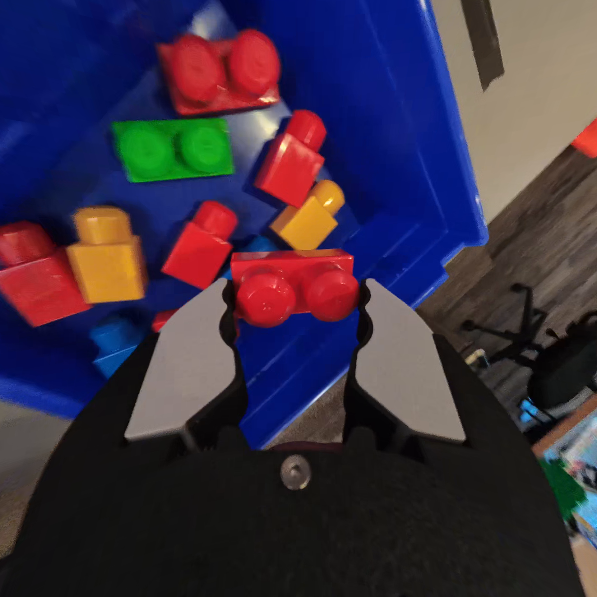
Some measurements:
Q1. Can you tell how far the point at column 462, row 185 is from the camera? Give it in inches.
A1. Roughly 5.7 inches.

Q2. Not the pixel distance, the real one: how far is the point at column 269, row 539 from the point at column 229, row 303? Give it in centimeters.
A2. It comes to 9.1 centimeters.

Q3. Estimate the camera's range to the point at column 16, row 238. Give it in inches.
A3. The point at column 16, row 238 sits about 5.5 inches away.

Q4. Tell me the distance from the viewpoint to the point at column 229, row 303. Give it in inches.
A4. Its depth is about 4.7 inches.

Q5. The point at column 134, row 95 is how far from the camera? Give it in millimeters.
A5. About 151 millimeters from the camera.

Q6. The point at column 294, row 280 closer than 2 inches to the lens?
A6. nope

